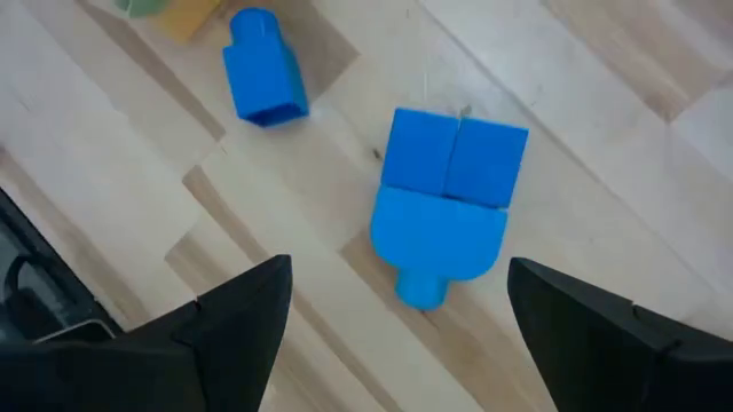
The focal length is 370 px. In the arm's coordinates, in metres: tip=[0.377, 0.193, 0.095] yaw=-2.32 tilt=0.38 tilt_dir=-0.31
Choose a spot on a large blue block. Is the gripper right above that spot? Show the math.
Large blue block: at (446, 200)
Spot straight below the gripper: (413, 244)
Gap right in the picture ≈ 0.015 m
Gap up in the picture ≈ 0.021 m
Picture right, in the arm's axes = (cos(yaw), sin(yaw)) = (cos(-2.32), sin(-2.32)) = (-0.681, -0.732)
Picture up, in the arm's axes = (-sin(yaw), cos(yaw)) = (0.732, -0.681)
Move = gap right × picture right + gap up × picture up = 0.015 × (-0.681, -0.732) + 0.021 × (0.732, -0.681) = (0.005, -0.025) m
New position = tip + move = (0.377, 0.193) + (0.005, -0.025) = (0.382, 0.168) m
Distance to move = √(0.005² + (-0.025)²) = 0.025 m
Lined up (within 0.02 m)? 0.025 ≥ 0.02, so no
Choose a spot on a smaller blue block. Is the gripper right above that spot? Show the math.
Smaller blue block: at (263, 79)
Spot straight below the gripper: (413, 244)
Gap right in the picture ≈ -0.077 m
Gap up in the picture ≈ 0.083 m
Picture right, in the arm's axes = (cos(yaw), sin(yaw)) = (cos(-2.32), sin(-2.32)) = (-0.681, -0.732)
Picture up, in the arm's axes = (-sin(yaw), cos(yaw)) = (0.732, -0.681)
Move = gap right × picture right + gap up × picture up = -0.077 × (-0.681, -0.732) + 0.083 × (0.732, -0.681) = (0.113, 0.000) m
New position = tip + move = (0.377, 0.193) + (0.113, 0.000) = (0.490, 0.193) m
Distance to move = √(0.113² + 0.000²) = 0.113 m
Lined up (within 0.02 m)? 0.113 ≥ 0.02, so no
